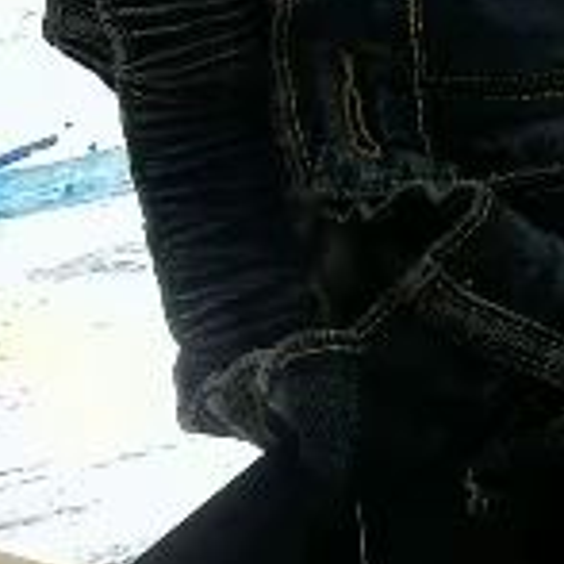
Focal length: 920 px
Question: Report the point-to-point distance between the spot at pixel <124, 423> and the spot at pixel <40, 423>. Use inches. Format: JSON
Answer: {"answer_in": 1.0}

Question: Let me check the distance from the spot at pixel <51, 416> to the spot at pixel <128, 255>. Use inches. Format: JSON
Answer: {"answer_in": 2.2}

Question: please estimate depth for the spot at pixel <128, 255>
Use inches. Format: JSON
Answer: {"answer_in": 11.5}

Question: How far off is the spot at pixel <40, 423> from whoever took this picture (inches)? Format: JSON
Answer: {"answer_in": 11.3}

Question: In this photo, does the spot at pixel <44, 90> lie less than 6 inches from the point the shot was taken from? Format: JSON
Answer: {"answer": false}

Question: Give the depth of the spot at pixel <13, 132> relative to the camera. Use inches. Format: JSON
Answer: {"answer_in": 11.6}

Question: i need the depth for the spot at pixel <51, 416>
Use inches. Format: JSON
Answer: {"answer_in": 11.3}

